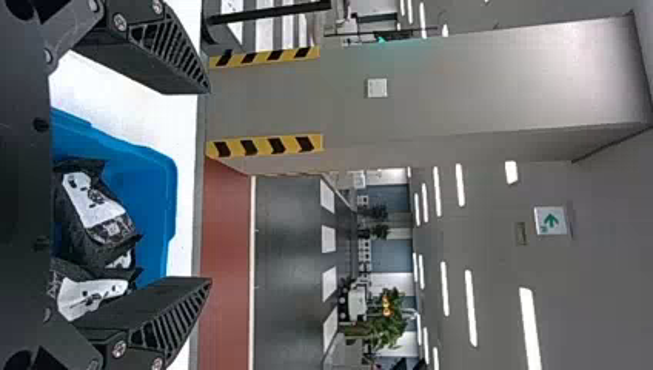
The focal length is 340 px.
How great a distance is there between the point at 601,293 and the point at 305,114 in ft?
8.086

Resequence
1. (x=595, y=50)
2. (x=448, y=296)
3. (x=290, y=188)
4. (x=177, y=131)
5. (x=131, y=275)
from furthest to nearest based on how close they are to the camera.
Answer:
1. (x=448, y=296)
2. (x=290, y=188)
3. (x=595, y=50)
4. (x=177, y=131)
5. (x=131, y=275)

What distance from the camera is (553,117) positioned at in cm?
194.0

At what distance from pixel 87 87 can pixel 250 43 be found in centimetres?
309.2

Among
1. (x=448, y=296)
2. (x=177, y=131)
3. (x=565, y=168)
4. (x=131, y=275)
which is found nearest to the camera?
(x=131, y=275)

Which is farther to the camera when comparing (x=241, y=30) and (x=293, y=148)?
(x=241, y=30)

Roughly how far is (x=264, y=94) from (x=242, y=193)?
110.9 centimetres

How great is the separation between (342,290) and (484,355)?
4.386 meters

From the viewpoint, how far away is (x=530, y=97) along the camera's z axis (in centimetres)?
198.3

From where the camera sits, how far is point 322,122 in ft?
7.022

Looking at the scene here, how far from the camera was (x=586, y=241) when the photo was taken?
8.353 ft

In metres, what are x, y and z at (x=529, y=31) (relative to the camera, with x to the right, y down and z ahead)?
(1.230, -0.947, 2.068)

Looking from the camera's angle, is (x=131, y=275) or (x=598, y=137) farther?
(x=598, y=137)

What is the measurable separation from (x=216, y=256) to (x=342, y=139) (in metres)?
1.314

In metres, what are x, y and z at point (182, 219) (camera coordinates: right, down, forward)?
(-0.291, 0.071, 0.651)

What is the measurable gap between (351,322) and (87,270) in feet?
28.794

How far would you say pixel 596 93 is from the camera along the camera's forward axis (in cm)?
193.2

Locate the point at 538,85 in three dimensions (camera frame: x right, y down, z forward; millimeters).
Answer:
(1239, -588, 1991)

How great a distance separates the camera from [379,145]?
2.144 m

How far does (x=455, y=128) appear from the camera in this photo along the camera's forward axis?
2.011 meters

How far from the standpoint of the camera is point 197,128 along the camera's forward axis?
2.150 m

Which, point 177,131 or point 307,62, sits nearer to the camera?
point 177,131

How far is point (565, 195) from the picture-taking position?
2788 mm
